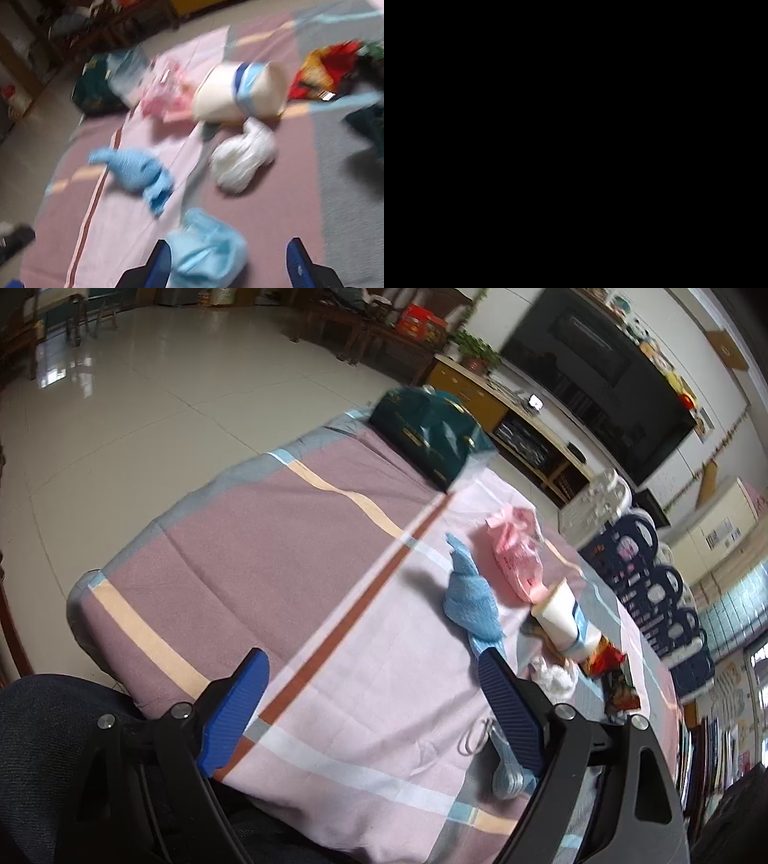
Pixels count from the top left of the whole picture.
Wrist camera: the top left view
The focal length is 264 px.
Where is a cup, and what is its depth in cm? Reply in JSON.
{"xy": [239, 97], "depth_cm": 24.0}
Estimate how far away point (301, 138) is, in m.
0.24
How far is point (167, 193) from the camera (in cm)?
25.2
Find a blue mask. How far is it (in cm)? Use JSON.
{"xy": [205, 264], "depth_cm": 14.8}
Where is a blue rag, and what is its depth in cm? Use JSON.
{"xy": [136, 170], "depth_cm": 25.9}
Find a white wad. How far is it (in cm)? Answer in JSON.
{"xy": [241, 157], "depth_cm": 21.3}
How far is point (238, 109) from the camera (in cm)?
24.9
